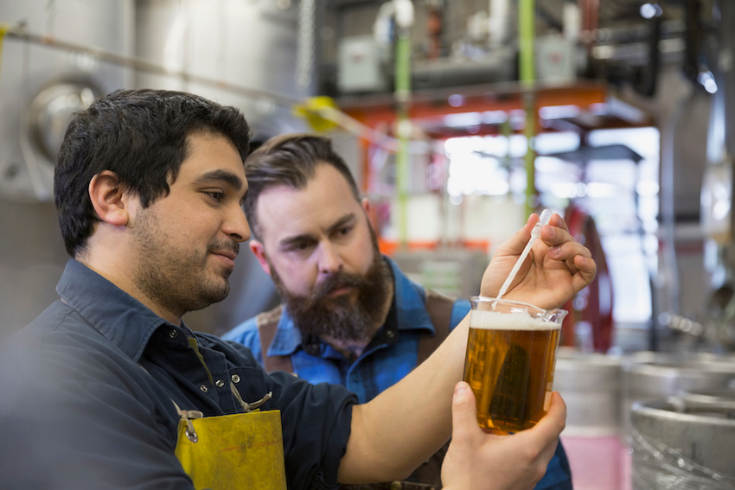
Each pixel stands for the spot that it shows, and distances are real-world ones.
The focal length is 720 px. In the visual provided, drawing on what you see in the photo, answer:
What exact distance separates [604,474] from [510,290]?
159 cm

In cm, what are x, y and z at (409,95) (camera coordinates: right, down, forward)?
(35, -125, 603)

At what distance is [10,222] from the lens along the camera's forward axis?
2639 millimetres

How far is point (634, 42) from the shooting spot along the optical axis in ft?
21.0

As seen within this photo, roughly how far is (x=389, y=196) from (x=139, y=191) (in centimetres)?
441

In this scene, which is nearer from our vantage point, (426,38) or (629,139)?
(629,139)

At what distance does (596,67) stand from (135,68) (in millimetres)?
3556

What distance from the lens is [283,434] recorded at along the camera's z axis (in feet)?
3.88

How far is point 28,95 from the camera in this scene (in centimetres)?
329

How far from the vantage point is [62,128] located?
3.39 meters

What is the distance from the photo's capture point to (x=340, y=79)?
653cm

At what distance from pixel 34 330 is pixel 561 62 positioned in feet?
16.7

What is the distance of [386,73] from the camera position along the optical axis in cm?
637

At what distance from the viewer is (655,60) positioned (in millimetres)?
4934

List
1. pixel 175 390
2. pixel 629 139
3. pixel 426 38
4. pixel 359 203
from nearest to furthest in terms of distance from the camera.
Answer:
1. pixel 175 390
2. pixel 359 203
3. pixel 629 139
4. pixel 426 38

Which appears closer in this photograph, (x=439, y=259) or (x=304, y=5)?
(x=439, y=259)

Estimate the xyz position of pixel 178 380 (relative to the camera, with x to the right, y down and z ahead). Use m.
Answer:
(-0.26, 0.19, 1.00)

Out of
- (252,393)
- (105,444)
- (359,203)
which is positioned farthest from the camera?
(359,203)

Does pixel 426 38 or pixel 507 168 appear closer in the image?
pixel 507 168

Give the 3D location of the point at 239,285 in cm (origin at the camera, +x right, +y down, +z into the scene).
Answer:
(-54, 17, 302)

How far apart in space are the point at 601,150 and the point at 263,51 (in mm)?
3279

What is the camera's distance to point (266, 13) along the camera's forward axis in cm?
479

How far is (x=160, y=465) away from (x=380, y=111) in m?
5.71
